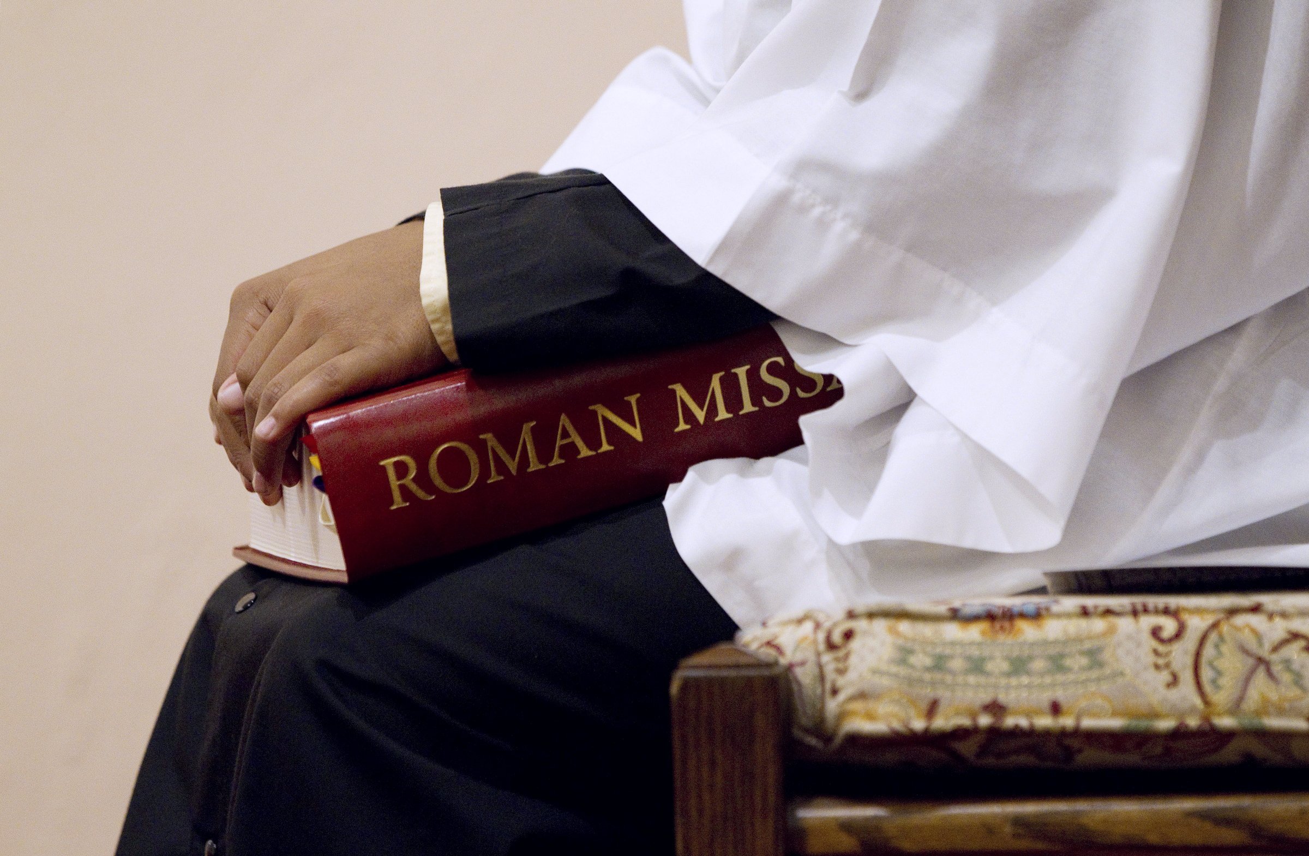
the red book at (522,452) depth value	18.9 inches.
